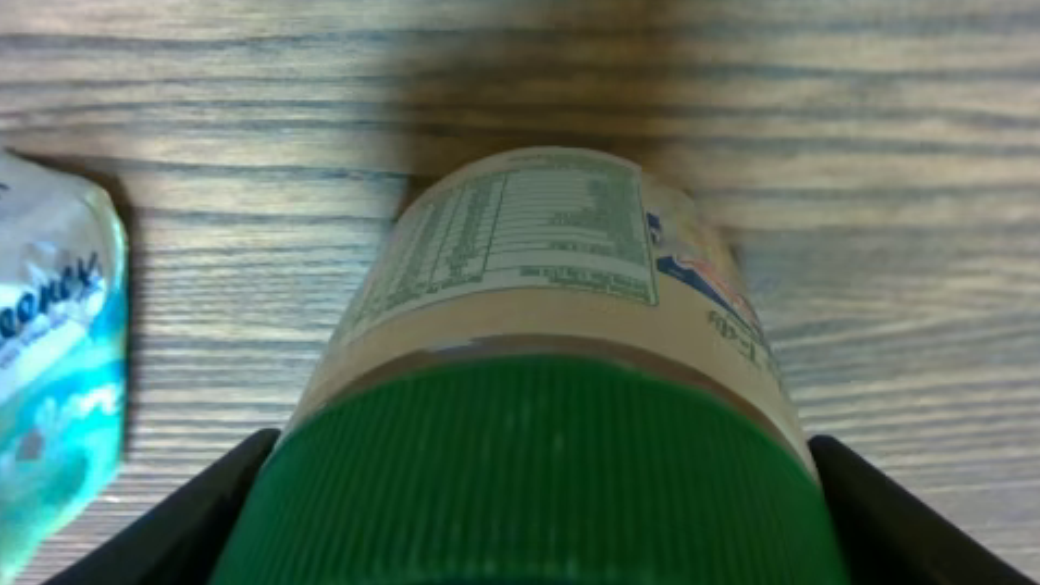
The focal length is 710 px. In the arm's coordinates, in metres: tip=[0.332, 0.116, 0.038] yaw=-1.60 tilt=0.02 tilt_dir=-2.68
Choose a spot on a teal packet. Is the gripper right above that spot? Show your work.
Teal packet: at (3, 240)
Spot straight below the gripper: (564, 292)
Gap right in the picture: about -0.084 m
Gap up in the picture: about 0.024 m
Picture right, in the arm's axes = (cos(yaw), sin(yaw)) = (cos(-1.60), sin(-1.60)) = (-0.029, -1.000)
Picture up, in the arm's axes = (-sin(yaw), cos(yaw)) = (1.000, -0.029)
Move = gap right * picture right + gap up * picture up = -0.084 * (-0.029, -1.000) + 0.024 * (1.000, -0.029) = (0.026, 0.083) m
Goal = tip + move = (0.332, 0.116) + (0.026, 0.083) = (0.358, 0.199) m
Distance to move = sqrt(0.026^2 + 0.083^2) = 0.087 m
Lined up (within 0.02 m)? 0.087 >= 0.02, so no
